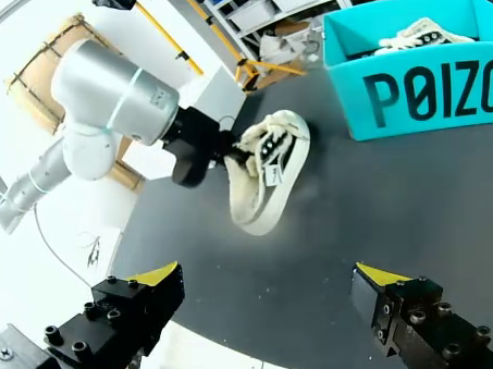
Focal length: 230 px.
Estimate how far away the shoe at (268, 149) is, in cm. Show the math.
Real size ≈ 22.9 cm
Edges: (237, 223), (286, 110)
Size in the image = sqrt((286 - 237)^2 + (223 - 110)^2) = 123 px
Distance from the camera = focal length * real size / size in the image = 230 * 22.9 / 123 = 42.8 cm
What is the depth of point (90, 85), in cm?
20.0
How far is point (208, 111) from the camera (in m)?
0.574
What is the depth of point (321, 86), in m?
0.534
